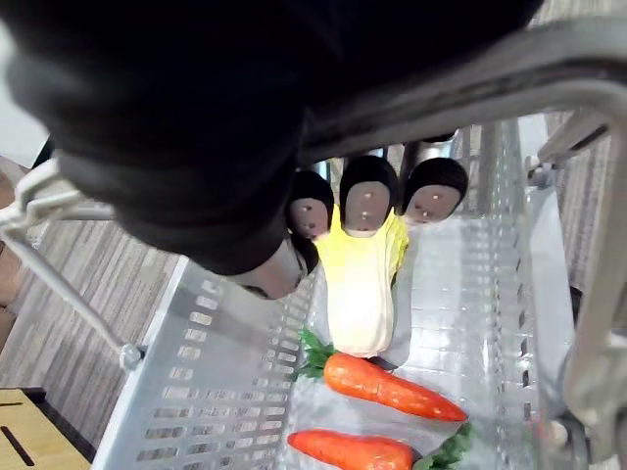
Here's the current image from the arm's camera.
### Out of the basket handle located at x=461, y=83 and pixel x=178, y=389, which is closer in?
basket handle located at x=461, y=83

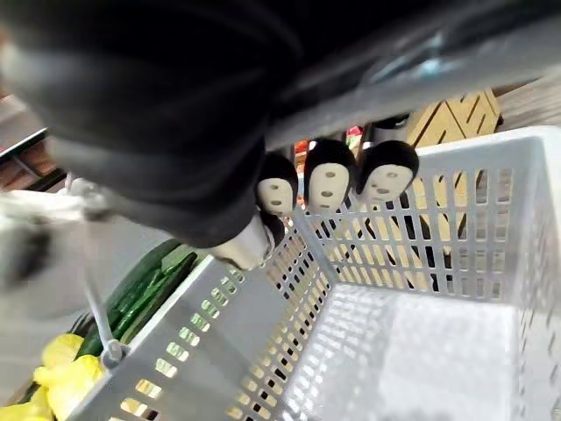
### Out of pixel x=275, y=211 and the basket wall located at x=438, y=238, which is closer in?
pixel x=275, y=211

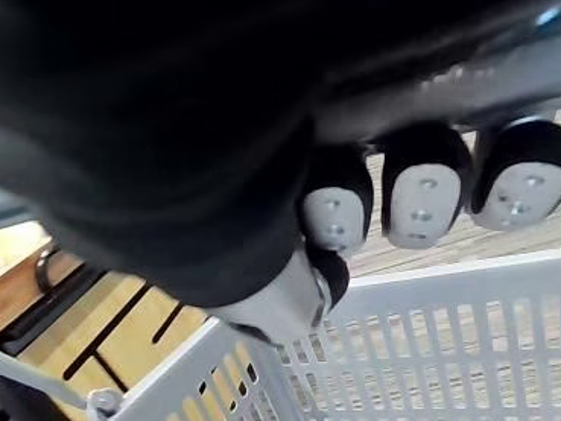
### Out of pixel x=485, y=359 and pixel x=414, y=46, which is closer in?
pixel x=414, y=46

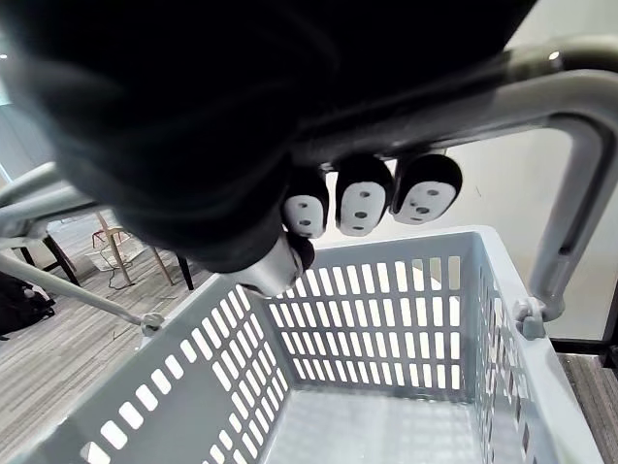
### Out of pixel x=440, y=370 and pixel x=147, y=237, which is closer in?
pixel x=147, y=237

